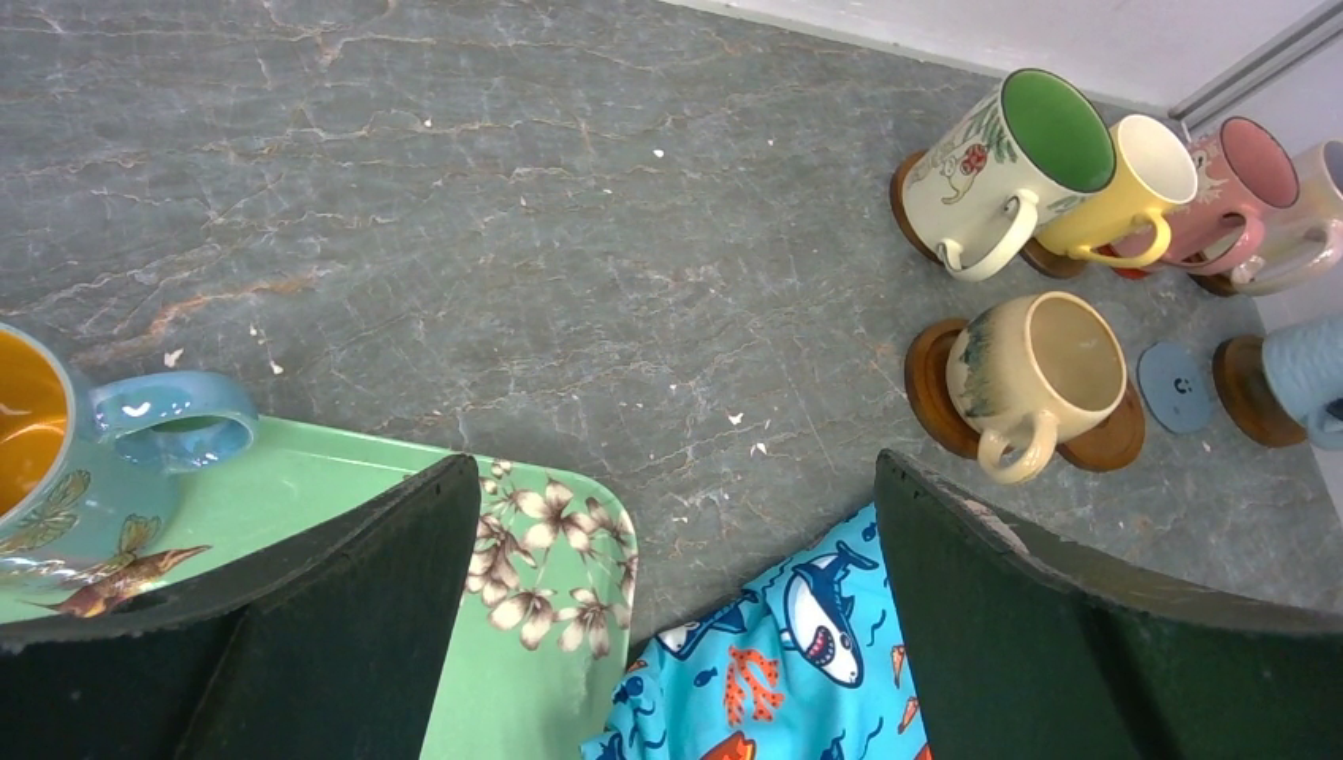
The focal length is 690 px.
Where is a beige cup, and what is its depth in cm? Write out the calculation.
Position in the image: (1038, 376)
Edge pixels: (970, 425), (1102, 318)
Apparent span = √((1102 − 970)² + (425 − 318)²) = 170 px
Real span ≈ 11.2 cm
Depth = focal length × real span / apparent span = 690 × 11.2 / 170 = 45.5 cm
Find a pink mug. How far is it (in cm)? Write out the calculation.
Position in the image: (1247, 173)
Edge pixels: (1208, 275), (1260, 125)
Apparent span = √((1260 − 1208)² + (275 − 125)²) = 159 px
Real span ≈ 13.5 cm
Depth = focal length × real span / apparent span = 690 × 13.5 / 159 = 58.6 cm
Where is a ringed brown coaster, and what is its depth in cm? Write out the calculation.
Position in the image: (954, 434)
Edge pixels: (933, 325), (945, 448)
Apparent span = √((945 − 933)² + (448 − 325)²) = 124 px
Real span ≈ 9.2 cm
Depth = focal length × real span / apparent span = 690 × 9.2 / 124 = 51.2 cm
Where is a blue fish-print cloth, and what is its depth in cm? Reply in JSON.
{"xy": [776, 680], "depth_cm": 37.3}
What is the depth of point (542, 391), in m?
0.41
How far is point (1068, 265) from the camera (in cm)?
60.1
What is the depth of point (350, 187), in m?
0.41
